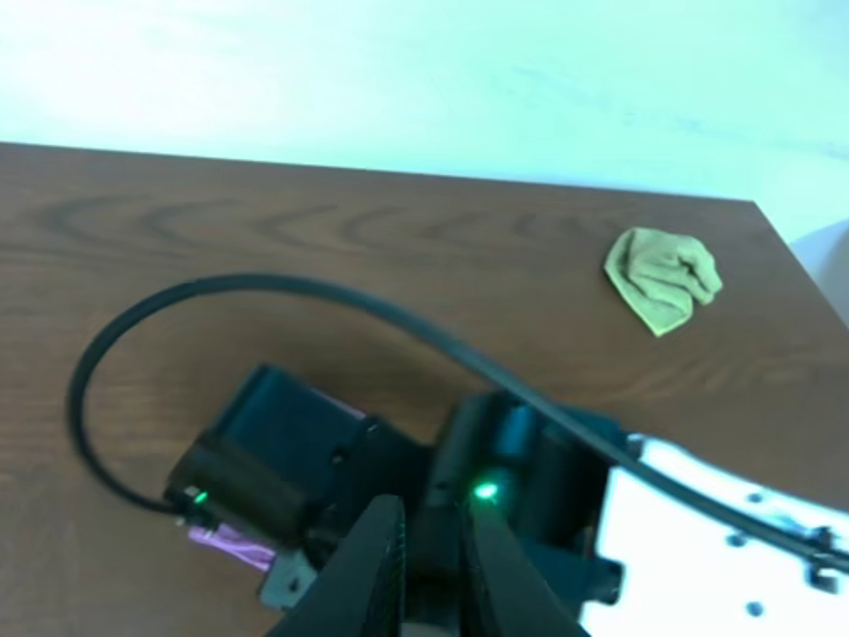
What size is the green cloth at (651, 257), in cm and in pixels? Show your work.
Real span ≈ 12.9 cm
Edge pixels: (630, 230), (692, 307)
Span in pixels = √((692 - 630)² + (307 - 230)²) = 99 px
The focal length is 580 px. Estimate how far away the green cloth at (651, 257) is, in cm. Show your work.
Distance = focal length · real span / span in pixels = 580 · 12.9 / 99 = 75.6 cm
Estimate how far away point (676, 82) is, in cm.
75.3
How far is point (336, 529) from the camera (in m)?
0.211
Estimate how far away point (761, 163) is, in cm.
93.8
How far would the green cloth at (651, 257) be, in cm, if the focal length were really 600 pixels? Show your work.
Distance = focal length · real span / span in pixels = 600 · 12.9 / 99 = 78.2 cm
